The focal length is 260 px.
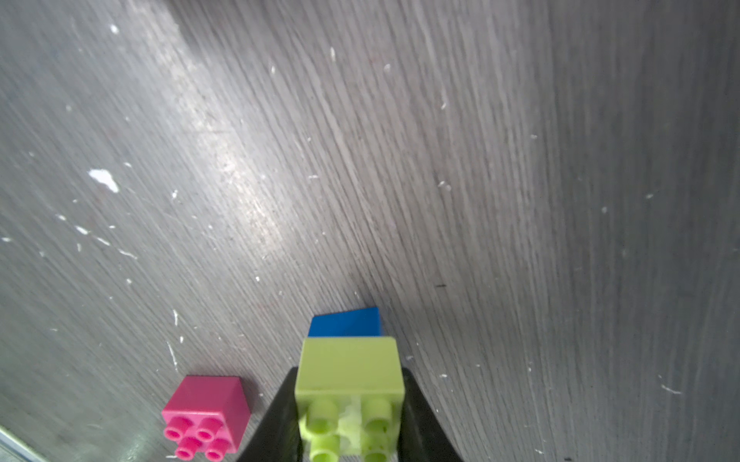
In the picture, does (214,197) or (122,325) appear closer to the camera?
(214,197)

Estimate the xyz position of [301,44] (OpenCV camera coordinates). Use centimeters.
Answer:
(-1.7, -5.4, 8.0)

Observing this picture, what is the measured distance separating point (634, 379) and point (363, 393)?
14.5 cm

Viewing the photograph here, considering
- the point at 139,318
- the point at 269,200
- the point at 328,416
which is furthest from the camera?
the point at 139,318

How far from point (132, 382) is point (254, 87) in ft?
0.559

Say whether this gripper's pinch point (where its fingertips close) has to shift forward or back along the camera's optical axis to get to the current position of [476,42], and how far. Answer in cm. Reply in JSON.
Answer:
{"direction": "back", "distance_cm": 1.8}

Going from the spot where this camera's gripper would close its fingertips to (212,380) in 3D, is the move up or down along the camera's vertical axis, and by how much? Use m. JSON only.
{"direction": "down", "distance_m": 0.025}

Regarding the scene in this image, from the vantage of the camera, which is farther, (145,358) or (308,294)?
(145,358)

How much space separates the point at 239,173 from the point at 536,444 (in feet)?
0.691

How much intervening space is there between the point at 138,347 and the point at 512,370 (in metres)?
0.194

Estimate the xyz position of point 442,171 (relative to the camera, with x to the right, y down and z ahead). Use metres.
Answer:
(0.031, -0.021, 0.093)

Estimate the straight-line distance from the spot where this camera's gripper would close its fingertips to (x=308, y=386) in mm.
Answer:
23

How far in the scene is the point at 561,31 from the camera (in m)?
0.075

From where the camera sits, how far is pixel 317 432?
0.078 m

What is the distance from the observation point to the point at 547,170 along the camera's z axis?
91 mm

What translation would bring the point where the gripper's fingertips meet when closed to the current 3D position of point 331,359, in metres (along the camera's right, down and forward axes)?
(-0.009, -0.012, -0.010)

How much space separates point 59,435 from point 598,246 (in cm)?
33.2

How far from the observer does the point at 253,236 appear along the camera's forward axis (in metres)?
0.108

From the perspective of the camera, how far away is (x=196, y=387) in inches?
5.43

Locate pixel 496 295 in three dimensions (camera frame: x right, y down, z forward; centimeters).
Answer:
(6.1, 2.6, 11.3)

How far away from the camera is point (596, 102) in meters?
0.082

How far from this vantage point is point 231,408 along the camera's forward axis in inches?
5.32

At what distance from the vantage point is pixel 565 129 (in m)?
0.085

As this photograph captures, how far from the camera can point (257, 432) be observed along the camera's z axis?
0.067 metres

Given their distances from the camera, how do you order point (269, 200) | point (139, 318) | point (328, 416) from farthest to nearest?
point (139, 318) → point (269, 200) → point (328, 416)

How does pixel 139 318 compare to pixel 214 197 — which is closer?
pixel 214 197
